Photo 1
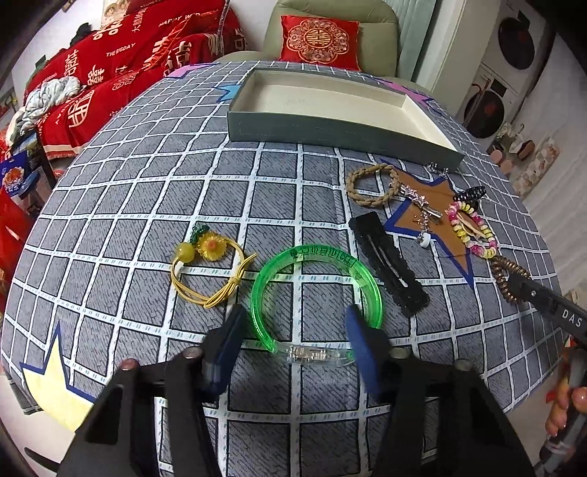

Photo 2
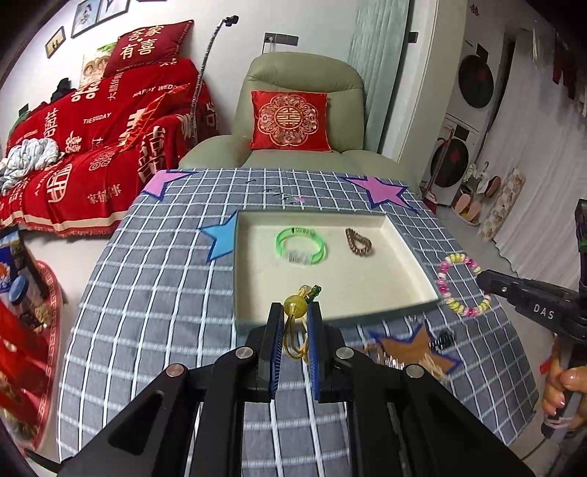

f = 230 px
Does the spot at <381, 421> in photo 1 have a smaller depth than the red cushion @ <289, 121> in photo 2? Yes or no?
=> yes
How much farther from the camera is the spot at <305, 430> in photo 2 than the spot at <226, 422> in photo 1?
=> 8.4cm
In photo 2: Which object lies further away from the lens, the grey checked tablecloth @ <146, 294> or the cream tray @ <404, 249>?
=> the cream tray
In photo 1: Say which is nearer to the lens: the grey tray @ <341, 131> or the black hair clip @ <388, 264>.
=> the black hair clip
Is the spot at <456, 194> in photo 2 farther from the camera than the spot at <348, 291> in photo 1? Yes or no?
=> yes
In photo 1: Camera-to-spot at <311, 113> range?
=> 25.9cm
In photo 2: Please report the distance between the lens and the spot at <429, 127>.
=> 106.8cm
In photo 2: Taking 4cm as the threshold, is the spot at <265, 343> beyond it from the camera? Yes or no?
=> yes
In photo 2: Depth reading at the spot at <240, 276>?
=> 30.1cm
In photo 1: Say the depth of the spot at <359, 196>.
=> 18.1cm
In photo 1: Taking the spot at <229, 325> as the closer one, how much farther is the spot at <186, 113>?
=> 15.3cm
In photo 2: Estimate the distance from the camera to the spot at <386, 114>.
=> 117.4cm
